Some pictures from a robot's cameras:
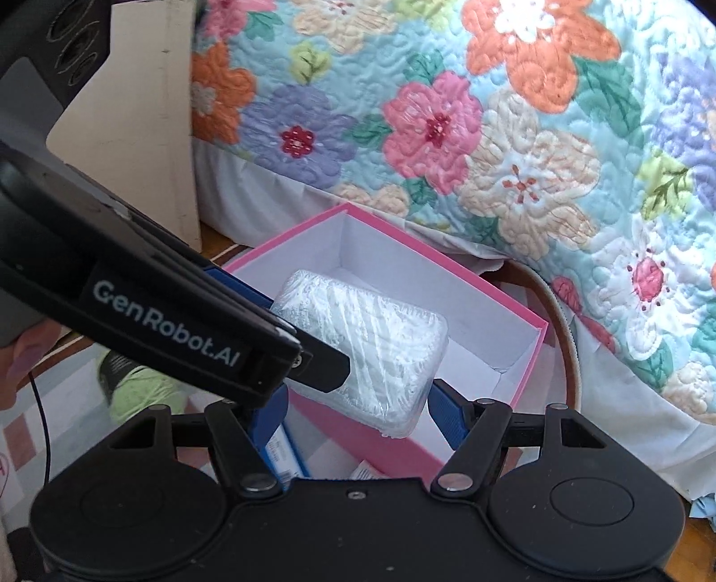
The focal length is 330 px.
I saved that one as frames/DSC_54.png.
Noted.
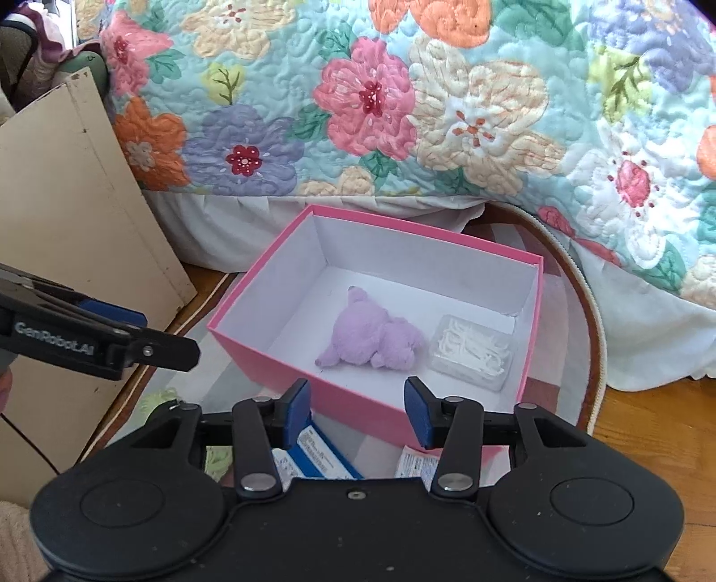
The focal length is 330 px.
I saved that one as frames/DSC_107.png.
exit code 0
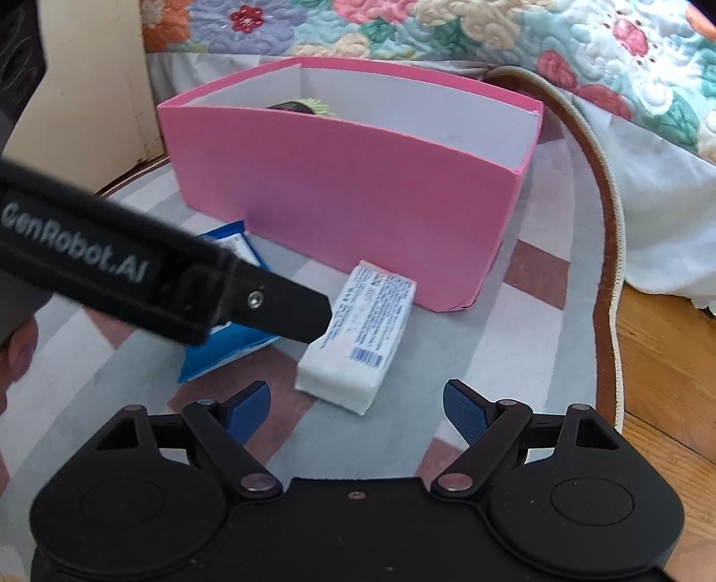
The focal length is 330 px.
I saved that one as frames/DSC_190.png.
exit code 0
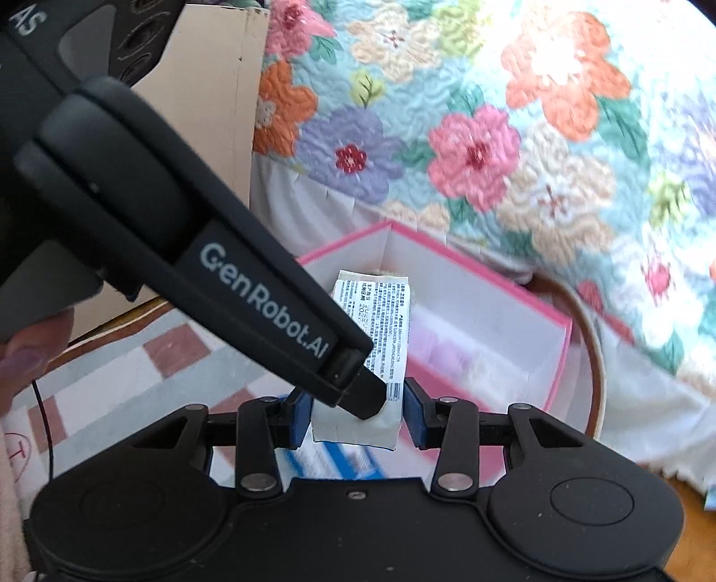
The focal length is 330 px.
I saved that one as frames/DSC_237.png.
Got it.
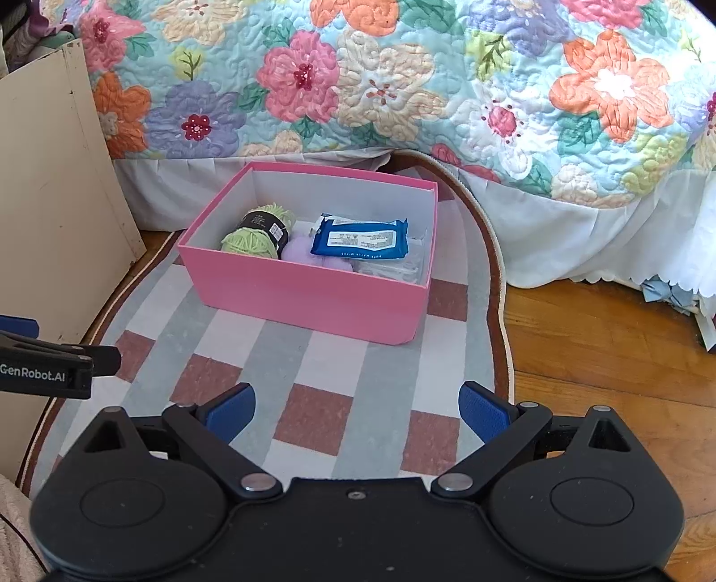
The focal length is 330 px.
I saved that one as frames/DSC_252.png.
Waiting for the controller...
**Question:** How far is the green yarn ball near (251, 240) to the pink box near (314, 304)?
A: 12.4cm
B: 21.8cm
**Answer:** A

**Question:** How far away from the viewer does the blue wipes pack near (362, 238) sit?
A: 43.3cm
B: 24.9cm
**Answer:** A

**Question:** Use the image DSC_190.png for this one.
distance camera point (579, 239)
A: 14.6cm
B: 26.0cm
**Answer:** B

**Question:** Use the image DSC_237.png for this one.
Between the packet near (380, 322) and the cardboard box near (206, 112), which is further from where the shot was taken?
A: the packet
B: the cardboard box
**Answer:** B

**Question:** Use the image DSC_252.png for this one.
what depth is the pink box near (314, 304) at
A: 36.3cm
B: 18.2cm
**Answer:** A

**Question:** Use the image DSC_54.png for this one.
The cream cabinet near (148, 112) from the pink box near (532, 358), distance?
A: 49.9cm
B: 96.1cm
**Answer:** A

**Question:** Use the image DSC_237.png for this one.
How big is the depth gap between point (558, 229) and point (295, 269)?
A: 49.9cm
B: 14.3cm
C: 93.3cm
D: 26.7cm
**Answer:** D

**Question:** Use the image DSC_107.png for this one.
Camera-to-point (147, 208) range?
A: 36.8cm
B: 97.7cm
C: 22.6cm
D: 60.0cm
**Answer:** A

